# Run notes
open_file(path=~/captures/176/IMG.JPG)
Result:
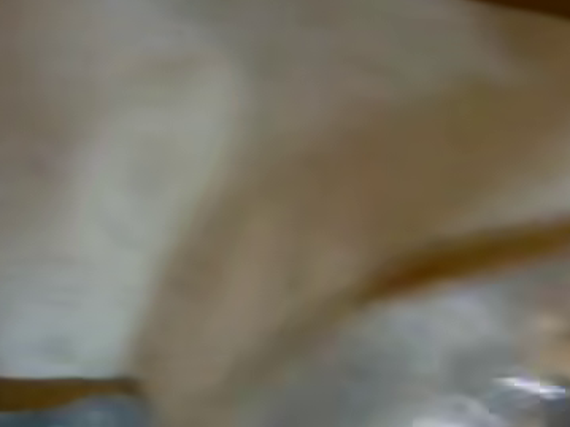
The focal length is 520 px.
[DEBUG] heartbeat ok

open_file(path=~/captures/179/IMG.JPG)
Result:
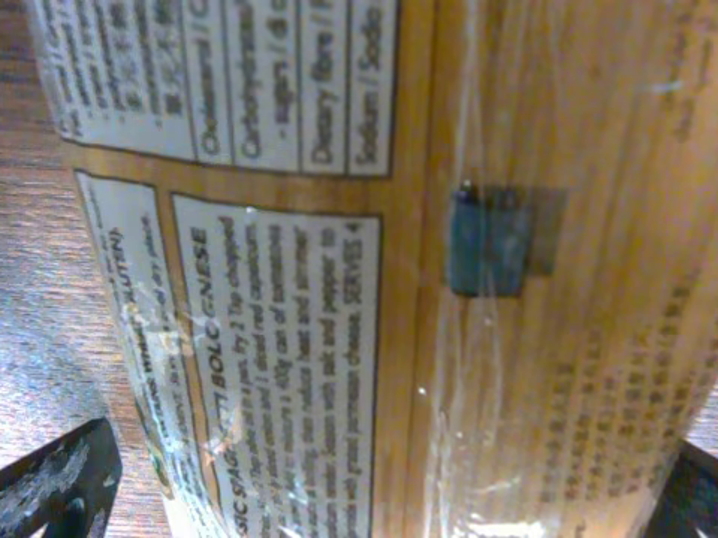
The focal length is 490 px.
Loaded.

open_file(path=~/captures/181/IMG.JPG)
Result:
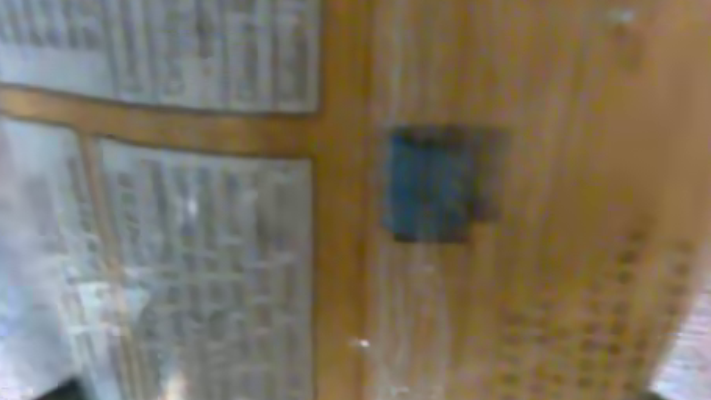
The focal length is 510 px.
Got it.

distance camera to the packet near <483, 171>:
0.038m.
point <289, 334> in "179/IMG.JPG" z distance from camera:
0.043m.
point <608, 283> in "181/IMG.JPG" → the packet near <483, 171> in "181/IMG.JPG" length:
0.017m.
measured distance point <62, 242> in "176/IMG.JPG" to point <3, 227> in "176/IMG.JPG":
0.006m.
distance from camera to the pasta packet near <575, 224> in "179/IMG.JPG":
0.038m.
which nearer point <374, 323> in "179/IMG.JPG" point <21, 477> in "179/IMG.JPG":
Point <374, 323> in "179/IMG.JPG".
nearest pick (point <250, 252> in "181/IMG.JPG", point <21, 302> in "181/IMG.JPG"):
Point <250, 252> in "181/IMG.JPG".
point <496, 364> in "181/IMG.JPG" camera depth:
0.045m.
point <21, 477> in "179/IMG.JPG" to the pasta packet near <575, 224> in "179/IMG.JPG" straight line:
0.080m.
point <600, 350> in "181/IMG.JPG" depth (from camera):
0.047m.
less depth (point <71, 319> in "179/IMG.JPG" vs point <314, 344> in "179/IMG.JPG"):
Point <314, 344> in "179/IMG.JPG".
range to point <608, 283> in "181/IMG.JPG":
0.044m.
